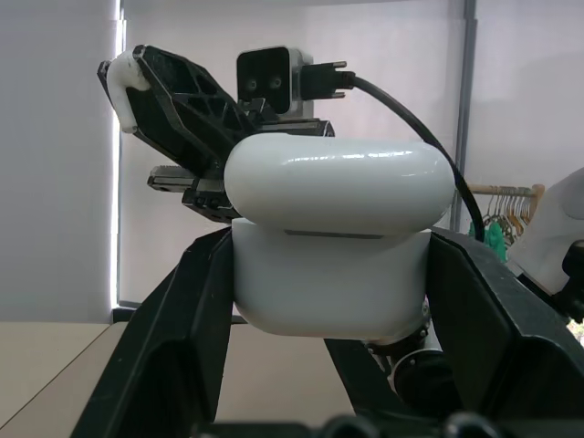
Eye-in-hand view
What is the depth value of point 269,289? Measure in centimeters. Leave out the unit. 9.1
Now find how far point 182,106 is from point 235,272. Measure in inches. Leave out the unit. 2.0
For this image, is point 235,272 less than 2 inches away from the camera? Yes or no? no
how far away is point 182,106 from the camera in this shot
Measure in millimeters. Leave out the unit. 102
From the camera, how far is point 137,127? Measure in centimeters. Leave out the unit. 10.8
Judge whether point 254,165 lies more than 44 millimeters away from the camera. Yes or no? yes
